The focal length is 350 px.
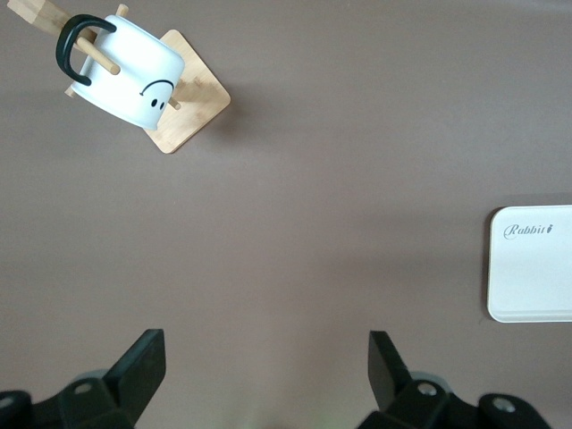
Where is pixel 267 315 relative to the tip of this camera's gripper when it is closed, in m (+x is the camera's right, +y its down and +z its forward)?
(-0.031, 0.126, 0.509)

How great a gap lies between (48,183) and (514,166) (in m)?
0.869

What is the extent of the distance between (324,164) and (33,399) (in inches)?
30.07

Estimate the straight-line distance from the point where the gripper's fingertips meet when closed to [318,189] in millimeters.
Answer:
494

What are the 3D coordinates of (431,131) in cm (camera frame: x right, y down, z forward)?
(25.6, -15.6, 62.1)

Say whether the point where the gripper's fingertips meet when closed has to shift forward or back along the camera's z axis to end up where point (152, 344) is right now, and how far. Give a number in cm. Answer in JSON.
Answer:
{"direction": "back", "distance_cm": 2.9}

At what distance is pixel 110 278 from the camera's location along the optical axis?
2.215 ft

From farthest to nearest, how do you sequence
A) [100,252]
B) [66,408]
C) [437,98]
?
[100,252] > [437,98] > [66,408]

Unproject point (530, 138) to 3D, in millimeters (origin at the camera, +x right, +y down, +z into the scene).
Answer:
(434, -144, 616)

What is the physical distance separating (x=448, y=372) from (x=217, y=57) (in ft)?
2.425

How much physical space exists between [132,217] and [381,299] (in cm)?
50.0

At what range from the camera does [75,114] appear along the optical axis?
0.638 m

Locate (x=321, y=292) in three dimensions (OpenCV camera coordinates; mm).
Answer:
(62, 143, 664)

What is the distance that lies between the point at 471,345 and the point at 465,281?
0.131 metres

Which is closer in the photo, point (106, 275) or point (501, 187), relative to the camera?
point (501, 187)

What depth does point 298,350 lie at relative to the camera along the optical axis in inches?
26.79

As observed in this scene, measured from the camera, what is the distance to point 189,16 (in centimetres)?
60.9

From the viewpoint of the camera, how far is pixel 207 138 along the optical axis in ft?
2.083

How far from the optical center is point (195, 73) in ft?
2.013

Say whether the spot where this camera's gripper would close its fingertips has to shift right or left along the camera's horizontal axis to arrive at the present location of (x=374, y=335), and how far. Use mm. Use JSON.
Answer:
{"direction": "right", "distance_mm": 46}

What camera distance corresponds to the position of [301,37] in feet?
1.991

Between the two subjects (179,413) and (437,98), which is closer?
(437,98)

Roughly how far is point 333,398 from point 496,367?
32.4 centimetres

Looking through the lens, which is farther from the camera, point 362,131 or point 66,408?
point 362,131

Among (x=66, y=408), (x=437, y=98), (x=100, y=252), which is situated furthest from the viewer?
(x=100, y=252)

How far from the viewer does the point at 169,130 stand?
62.7 cm

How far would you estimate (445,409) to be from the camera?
0.097 m
